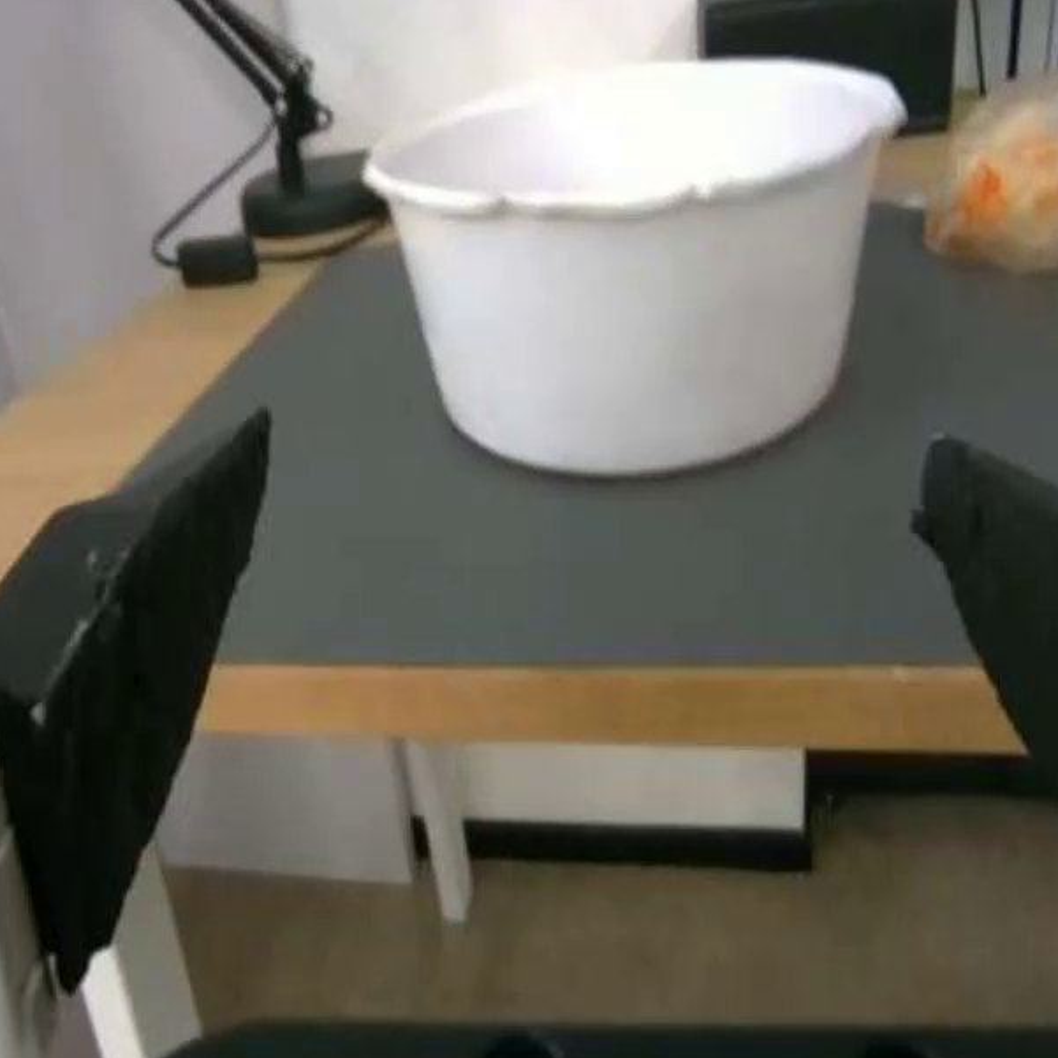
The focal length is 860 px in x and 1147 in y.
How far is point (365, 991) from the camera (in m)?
1.081
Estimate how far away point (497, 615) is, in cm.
29.0
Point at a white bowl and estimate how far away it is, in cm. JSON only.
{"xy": [631, 240], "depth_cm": 28.6}
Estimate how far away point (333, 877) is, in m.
1.207
